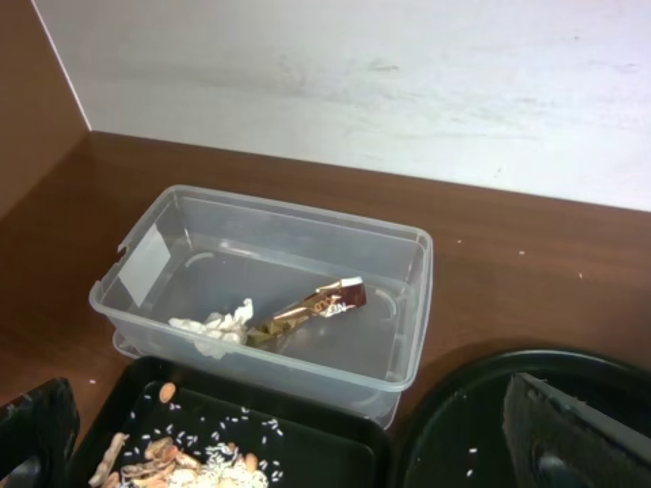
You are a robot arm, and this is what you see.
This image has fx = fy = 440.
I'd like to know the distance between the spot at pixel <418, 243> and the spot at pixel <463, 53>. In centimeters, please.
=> 25.4 cm
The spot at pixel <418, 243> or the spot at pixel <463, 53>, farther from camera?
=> the spot at pixel <463, 53>
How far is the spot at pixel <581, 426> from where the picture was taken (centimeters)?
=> 7.4 cm
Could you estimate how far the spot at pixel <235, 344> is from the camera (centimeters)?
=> 38.6 cm
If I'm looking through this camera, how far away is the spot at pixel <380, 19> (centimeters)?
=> 53.9 cm
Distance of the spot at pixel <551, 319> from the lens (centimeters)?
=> 52.8 cm
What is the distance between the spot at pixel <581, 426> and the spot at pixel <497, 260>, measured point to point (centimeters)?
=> 54.1 cm
